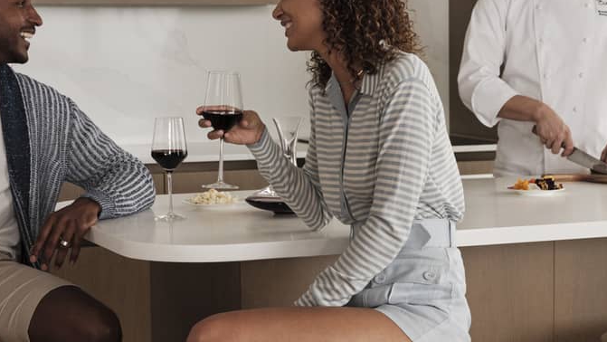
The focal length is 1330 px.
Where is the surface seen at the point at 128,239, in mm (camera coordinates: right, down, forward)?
(-333, 130, 2549)

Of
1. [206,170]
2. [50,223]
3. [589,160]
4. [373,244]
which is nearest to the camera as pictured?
[373,244]

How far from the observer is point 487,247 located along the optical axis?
2.95 meters

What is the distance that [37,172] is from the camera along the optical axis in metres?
2.98

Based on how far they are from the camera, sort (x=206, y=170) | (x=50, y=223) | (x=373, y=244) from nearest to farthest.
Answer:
(x=373, y=244), (x=50, y=223), (x=206, y=170)

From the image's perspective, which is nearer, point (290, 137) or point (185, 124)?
point (290, 137)

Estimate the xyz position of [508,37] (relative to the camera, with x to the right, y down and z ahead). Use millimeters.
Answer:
(608, -395, 3932)

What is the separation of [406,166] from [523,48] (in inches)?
65.3

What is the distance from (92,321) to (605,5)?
6.32ft

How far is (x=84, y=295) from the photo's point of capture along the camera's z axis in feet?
9.17

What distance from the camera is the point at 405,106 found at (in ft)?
7.82

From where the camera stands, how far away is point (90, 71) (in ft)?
16.3

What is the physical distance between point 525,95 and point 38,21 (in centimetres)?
151

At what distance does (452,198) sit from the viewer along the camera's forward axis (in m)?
2.49

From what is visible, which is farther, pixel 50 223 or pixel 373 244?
pixel 50 223

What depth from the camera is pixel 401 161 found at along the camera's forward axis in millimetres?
2359

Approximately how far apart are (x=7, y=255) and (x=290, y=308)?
864 mm

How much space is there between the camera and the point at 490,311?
2958mm

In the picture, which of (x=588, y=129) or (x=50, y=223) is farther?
(x=588, y=129)

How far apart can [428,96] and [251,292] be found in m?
0.63

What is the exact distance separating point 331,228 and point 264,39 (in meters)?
2.57

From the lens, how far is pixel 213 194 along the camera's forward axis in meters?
3.06

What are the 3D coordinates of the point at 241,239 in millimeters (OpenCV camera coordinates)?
(-118, 129, 2525)
